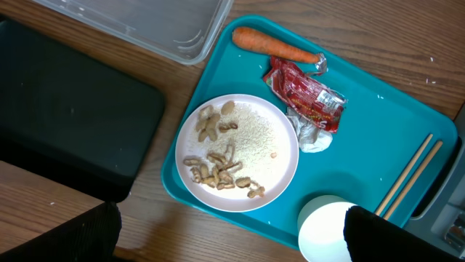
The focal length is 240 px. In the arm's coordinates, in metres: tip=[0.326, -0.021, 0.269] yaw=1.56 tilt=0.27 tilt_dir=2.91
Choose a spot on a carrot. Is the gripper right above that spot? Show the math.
Carrot: at (251, 39)
Where the gripper would land: (221, 119)
Gap right in the picture ~ 0.039 m
Gap up in the picture ~ 0.110 m
Picture right, in the arm's axes = (cos(yaw), sin(yaw)) = (cos(1.56), sin(1.56)) = (0.011, 1.000)
Picture up, in the arm's axes = (-sin(yaw), cos(yaw)) = (-1.000, 0.011)
Move = gap right * picture right + gap up * picture up = 0.039 * (0.011, 1.000) + 0.110 * (-1.000, 0.011) = (-0.110, 0.040) m
New position = tip + move = (0.326, -0.021) + (-0.110, 0.040) = (0.216, 0.019) m
Distance to move = sqrt((-0.110)**2 + 0.040**2) = 0.117 m
Lined up (within 0.02 m)? 0.117 >= 0.02, so no
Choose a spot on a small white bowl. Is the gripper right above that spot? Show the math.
Small white bowl: at (322, 215)
Where the gripper would land: (221, 119)
Gap right in the picture ~ 0.168 m
Gap up in the picture ~ -0.164 m
Picture right, in the arm's axes = (cos(yaw), sin(yaw)) = (cos(1.56), sin(1.56)) = (0.011, 1.000)
Picture up, in the arm's axes = (-sin(yaw), cos(yaw)) = (-1.000, 0.011)
Move = gap right * picture right + gap up * picture up = 0.168 * (0.011, 1.000) + (-0.164) * (-1.000, 0.011) = (0.166, 0.166) m
New position = tip + move = (0.326, -0.021) + (0.166, 0.166) = (0.492, 0.145) m
Distance to move = sqrt(0.166**2 + 0.166**2) = 0.235 m
Lined up (within 0.02 m)? 0.235 >= 0.02, so no
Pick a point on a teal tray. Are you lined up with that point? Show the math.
Teal tray: at (388, 122)
Where the gripper would land: (221, 119)
Gap right in the picture ~ 0.267 m
Gap up in the picture ~ -0.007 m
Picture right, in the arm's axes = (cos(yaw), sin(yaw)) = (cos(1.56), sin(1.56)) = (0.011, 1.000)
Picture up, in the arm's axes = (-sin(yaw), cos(yaw)) = (-1.000, 0.011)
Move = gap right * picture right + gap up * picture up = 0.267 * (0.011, 1.000) + (-0.007) * (-1.000, 0.011) = (0.010, 0.267) m
New position = tip + move = (0.326, -0.021) + (0.010, 0.267) = (0.336, 0.246) m
Distance to move = sqrt(0.010**2 + 0.267**2) = 0.267 m
Lined up (within 0.02 m)? 0.267 >= 0.02, so no
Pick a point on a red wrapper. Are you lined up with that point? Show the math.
Red wrapper: at (306, 94)
Where the gripper would land: (221, 119)
Gap right in the picture ~ 0.123 m
Gap up in the picture ~ 0.037 m
Picture right, in the arm's axes = (cos(yaw), sin(yaw)) = (cos(1.56), sin(1.56)) = (0.011, 1.000)
Picture up, in the arm's axes = (-sin(yaw), cos(yaw)) = (-1.000, 0.011)
Move = gap right * picture right + gap up * picture up = 0.123 * (0.011, 1.000) + 0.037 * (-1.000, 0.011) = (-0.036, 0.123) m
New position = tip + move = (0.326, -0.021) + (-0.036, 0.123) = (0.290, 0.102) m
Distance to move = sqrt((-0.036)**2 + 0.123**2) = 0.128 m
Lined up (within 0.02 m)? 0.128 >= 0.02, so no
